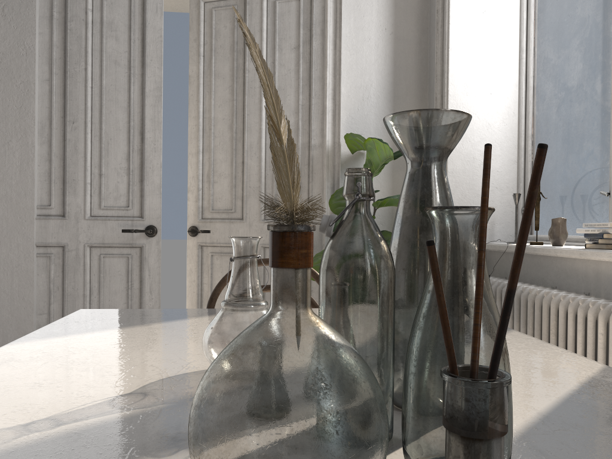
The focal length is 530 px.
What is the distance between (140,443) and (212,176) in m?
3.38

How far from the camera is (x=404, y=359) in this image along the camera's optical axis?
2.19 feet

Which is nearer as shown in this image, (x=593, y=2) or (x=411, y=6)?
(x=593, y=2)

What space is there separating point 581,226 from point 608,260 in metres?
0.71

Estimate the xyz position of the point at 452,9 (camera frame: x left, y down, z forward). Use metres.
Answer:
(-0.91, -1.39, 3.28)

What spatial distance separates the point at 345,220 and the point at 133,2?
136 inches

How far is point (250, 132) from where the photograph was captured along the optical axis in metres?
3.74

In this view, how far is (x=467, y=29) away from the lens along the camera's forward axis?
329cm

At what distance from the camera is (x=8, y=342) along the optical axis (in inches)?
133

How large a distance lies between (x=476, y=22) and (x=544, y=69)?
52cm

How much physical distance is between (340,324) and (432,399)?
0.45 ft

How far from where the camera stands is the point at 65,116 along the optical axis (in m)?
3.43

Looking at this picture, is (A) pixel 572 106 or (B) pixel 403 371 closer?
(B) pixel 403 371

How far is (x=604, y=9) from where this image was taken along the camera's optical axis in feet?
8.54

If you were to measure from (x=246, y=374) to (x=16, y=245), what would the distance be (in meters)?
3.50

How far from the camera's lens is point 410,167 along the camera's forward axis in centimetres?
70

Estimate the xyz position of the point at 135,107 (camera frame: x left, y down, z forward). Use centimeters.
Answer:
(112, -83, 348)

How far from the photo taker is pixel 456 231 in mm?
471

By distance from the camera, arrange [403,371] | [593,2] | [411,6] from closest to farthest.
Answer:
[403,371], [593,2], [411,6]

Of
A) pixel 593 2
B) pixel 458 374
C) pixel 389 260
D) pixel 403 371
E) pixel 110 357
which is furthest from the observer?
pixel 593 2

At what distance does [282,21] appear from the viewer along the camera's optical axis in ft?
12.1

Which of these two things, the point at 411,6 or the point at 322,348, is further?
the point at 411,6

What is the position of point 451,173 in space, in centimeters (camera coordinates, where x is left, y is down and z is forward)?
(-90, -38, 329)
